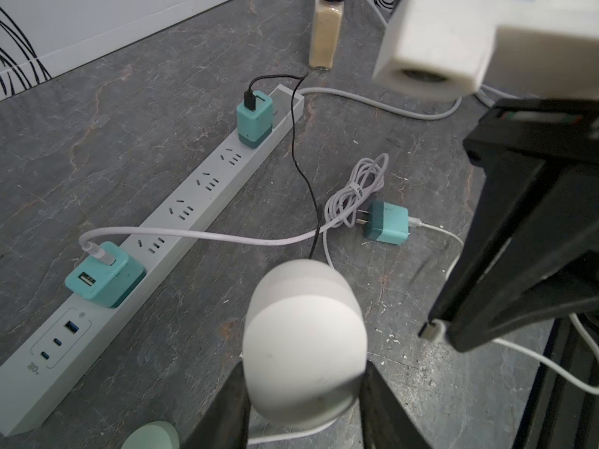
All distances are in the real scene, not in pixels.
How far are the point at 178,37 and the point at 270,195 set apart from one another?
1.103 ft

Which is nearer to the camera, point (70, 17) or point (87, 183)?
point (87, 183)

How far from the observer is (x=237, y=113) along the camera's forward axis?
0.912ft

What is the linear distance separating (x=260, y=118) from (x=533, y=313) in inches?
10.64

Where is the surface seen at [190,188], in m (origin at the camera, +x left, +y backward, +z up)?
(0.121, -0.282, 0.038)

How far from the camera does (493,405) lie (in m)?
0.244

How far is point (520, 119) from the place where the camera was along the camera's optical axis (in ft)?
0.365

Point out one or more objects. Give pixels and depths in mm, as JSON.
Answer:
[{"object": "grey power strip", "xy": [199, 194], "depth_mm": 280}, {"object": "plug", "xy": [430, 330], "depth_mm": 114}, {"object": "loose teal charger", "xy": [388, 228], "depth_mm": 285}]

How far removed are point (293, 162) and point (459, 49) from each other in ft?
0.924

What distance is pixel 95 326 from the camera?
0.713 feet

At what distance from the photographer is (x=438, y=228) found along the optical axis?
1.056 feet

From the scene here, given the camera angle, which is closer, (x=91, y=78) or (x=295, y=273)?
(x=295, y=273)

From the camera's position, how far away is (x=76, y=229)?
0.930 feet

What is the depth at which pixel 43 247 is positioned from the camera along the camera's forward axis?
0.893 ft

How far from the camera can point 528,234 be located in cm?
9.3

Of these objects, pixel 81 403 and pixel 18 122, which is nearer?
pixel 81 403

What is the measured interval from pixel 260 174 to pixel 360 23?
0.405m

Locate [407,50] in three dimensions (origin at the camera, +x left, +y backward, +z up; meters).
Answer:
(-0.032, -0.074, 0.048)
